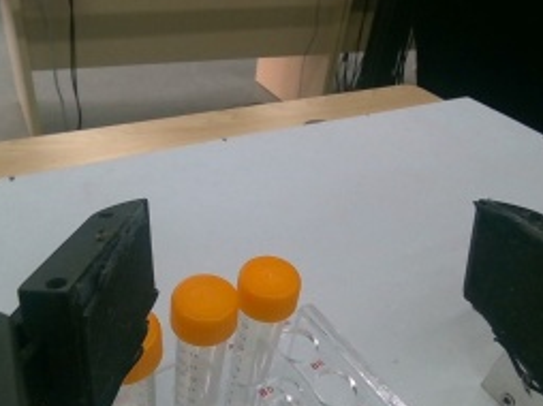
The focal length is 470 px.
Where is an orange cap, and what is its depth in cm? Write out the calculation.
Position in the image: (268, 278)
Edges: (269, 257), (269, 321)
Apparent size = 321 - 257 = 64 px
Real size: about 2.1 cm
Depth = focal length * real size / apparent size = 470 * 2.1 / 64 = 15.4 cm
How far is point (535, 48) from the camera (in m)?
1.151
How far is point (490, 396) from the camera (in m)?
0.268
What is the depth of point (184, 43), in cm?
159.3
